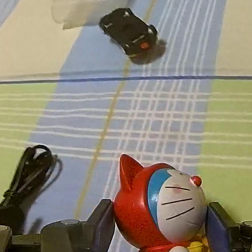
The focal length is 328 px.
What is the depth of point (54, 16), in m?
0.326
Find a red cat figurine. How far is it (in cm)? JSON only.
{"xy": [171, 228], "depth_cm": 12.0}
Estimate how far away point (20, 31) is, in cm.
35.2
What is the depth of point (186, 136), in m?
0.224
